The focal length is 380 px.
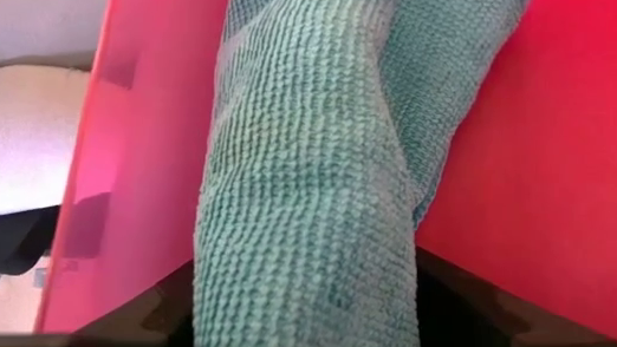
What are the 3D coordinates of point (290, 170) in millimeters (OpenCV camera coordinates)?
(-3, 0, 65)

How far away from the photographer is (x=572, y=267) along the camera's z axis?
0.101 metres

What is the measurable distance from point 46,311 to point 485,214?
0.120 meters

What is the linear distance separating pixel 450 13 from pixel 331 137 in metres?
0.058

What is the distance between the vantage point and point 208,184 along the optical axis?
0.072 meters

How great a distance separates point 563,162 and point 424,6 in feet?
0.184

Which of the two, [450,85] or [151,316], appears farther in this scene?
[450,85]

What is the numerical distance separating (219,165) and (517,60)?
0.097 metres

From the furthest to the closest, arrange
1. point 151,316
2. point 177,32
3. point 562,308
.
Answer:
point 177,32 → point 562,308 → point 151,316

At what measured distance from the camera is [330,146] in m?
0.066

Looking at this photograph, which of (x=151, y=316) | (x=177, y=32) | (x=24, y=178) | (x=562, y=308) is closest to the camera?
(x=151, y=316)

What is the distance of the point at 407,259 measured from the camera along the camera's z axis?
0.072 meters

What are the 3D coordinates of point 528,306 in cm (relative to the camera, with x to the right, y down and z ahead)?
(3.7, 2.3, 6.7)

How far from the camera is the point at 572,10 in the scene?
0.389 ft

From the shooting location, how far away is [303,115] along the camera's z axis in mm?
68

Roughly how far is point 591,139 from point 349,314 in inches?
3.52

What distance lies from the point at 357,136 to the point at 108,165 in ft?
0.254

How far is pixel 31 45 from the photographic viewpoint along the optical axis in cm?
47.9

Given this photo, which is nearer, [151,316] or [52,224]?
[151,316]

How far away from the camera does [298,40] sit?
0.242 ft

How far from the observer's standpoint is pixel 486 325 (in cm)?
6.2

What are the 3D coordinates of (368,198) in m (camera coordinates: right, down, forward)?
(0.010, 0.004, 0.065)
